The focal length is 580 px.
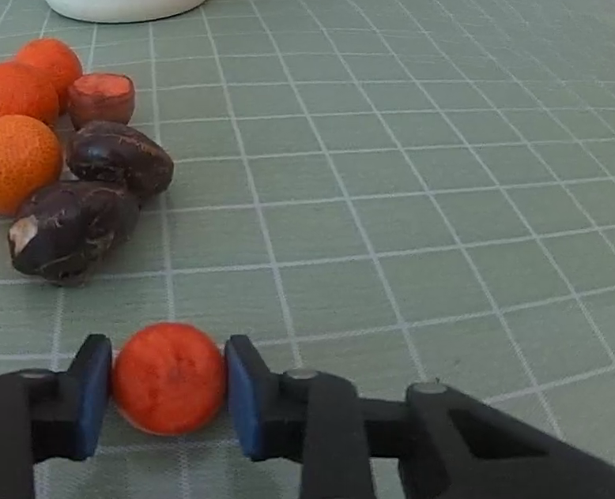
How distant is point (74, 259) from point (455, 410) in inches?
4.98

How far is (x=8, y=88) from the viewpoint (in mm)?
208

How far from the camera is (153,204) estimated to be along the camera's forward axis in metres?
0.219

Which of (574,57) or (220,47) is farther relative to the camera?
(574,57)

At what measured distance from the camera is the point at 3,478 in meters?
0.059

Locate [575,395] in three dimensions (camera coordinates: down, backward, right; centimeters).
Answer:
(4.6, -17.1, 8.8)

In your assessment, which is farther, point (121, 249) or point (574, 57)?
point (574, 57)

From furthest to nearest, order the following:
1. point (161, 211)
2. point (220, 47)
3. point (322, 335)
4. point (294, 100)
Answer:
point (220, 47) → point (294, 100) → point (161, 211) → point (322, 335)

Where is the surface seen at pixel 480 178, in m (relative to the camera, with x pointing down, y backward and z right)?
(-0.030, -0.253, 0.078)

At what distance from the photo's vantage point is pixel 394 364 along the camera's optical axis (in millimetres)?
176

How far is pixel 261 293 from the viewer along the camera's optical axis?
0.629 ft

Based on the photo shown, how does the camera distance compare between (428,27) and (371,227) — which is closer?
(371,227)

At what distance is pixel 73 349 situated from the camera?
6.46 inches

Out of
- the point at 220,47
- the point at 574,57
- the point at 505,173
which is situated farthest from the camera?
the point at 574,57

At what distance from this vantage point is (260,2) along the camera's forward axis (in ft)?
1.278

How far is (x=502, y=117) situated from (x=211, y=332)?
8.10 inches

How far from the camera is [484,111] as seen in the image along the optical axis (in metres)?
0.302

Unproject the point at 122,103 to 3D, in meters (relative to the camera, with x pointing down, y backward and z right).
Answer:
(-0.063, -0.237, -0.078)

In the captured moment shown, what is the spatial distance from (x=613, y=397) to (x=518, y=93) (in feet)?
0.678

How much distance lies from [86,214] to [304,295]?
7.5cm

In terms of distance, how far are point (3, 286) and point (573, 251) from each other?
21.5cm

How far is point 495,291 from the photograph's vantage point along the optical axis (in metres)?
0.203

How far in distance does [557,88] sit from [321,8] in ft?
0.559
